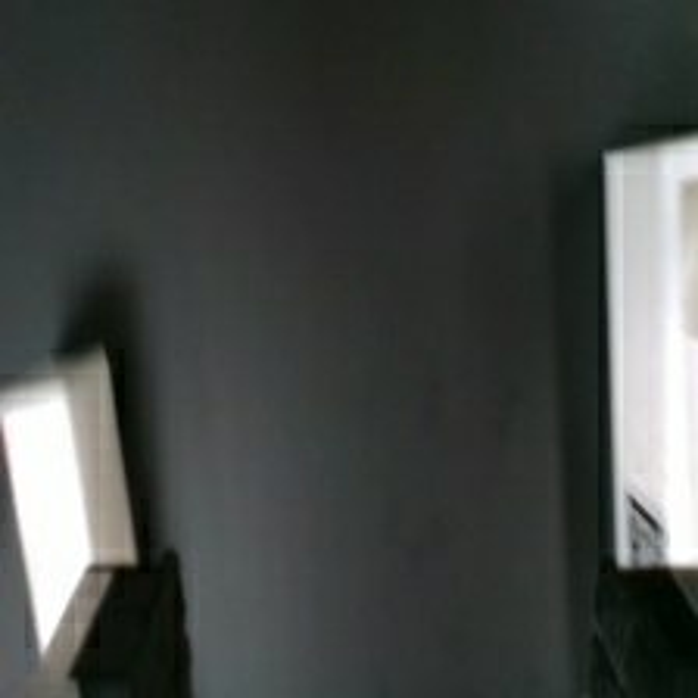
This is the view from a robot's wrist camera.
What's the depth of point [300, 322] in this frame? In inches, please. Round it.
7 in
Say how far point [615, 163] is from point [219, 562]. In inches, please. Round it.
7 in
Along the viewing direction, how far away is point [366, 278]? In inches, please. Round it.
7 in
